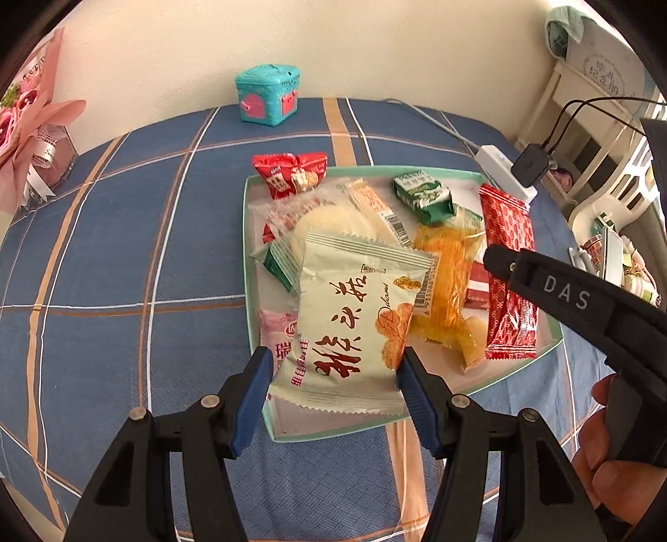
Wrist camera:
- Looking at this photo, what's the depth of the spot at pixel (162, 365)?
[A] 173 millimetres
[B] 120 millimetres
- [A]
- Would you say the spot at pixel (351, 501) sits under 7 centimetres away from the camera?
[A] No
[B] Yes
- [A]
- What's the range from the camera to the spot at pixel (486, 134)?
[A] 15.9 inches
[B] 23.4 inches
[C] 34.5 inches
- [A]
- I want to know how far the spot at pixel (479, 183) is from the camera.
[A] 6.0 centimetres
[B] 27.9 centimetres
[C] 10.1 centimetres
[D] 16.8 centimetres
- [B]
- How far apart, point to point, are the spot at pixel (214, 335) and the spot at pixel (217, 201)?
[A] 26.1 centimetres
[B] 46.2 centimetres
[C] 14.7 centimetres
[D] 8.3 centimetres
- [C]
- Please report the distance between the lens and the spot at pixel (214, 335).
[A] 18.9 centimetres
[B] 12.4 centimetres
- [A]
